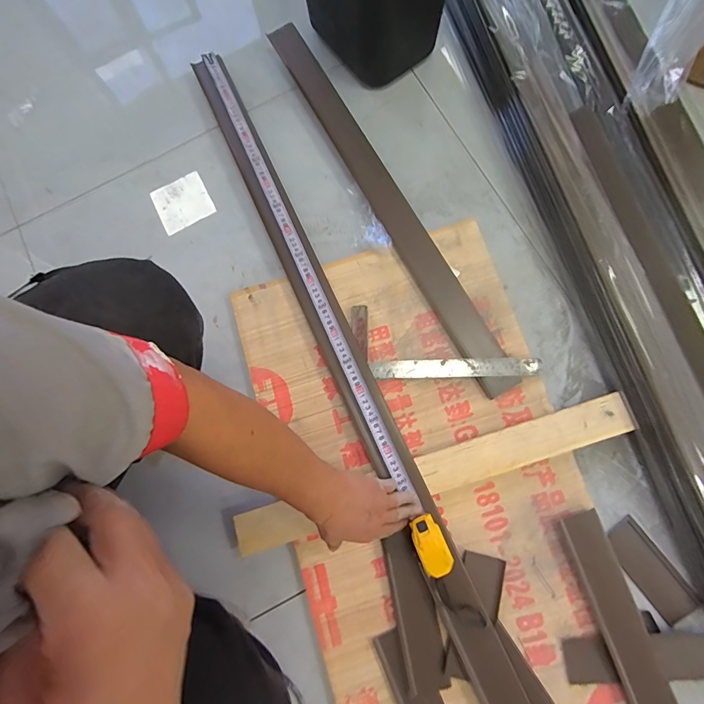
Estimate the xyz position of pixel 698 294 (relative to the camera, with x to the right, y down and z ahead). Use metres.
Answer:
(0.527, -0.087, 0.572)

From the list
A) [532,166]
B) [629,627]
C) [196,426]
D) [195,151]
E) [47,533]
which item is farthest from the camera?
[195,151]

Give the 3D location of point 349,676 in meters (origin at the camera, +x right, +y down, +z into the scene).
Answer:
(-0.004, 0.457, 0.531)

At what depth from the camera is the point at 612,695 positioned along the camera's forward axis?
0.512 m

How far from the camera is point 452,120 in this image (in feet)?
2.272

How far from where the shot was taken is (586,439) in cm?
56.3

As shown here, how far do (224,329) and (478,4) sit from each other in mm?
736

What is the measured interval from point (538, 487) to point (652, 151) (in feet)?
1.989

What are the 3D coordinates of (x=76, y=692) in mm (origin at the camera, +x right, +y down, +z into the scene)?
(-105, 130, 143)

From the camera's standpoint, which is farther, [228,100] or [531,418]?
[228,100]

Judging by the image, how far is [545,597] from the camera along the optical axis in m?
0.542

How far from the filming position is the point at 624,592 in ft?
1.778

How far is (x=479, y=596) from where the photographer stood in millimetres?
539

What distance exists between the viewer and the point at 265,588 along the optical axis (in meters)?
0.573

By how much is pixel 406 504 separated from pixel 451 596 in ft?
0.483

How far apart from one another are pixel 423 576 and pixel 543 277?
51.1 cm

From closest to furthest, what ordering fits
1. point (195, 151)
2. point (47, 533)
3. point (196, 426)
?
point (47, 533) → point (196, 426) → point (195, 151)

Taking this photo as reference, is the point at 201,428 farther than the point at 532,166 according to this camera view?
No

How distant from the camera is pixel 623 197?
627mm

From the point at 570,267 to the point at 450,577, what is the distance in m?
0.521

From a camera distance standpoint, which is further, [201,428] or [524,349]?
[524,349]

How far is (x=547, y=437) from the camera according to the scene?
563 mm

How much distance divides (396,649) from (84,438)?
548 millimetres
